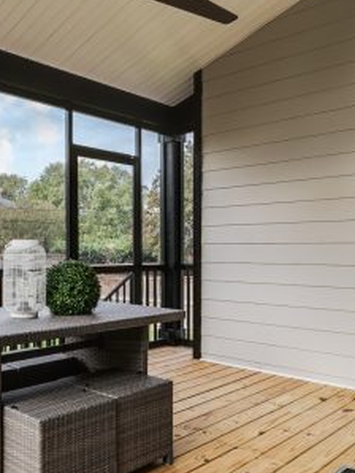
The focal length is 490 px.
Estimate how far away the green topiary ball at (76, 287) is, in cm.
252.2
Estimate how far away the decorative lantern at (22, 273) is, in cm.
244.9
